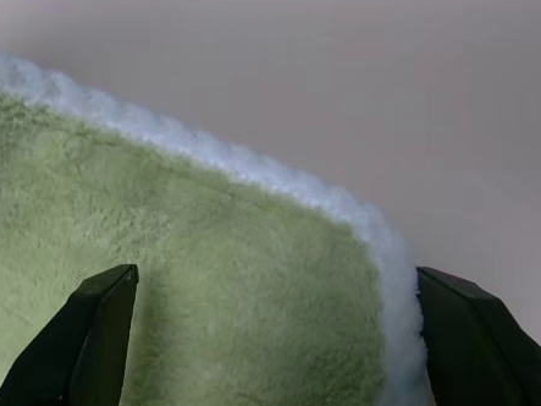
- What depth would a depth sensor at the camera report for the surface at (426,201)?
- 17.1 cm
- What's the camera's distance to the surface at (428,335)?
- 11.2 cm
- Which is the closer of the two, the surface at (230,368) or the surface at (446,97)?
- The surface at (230,368)
- Where along the depth axis is the surface at (66,335), counting from the camera?
- 8.0 cm
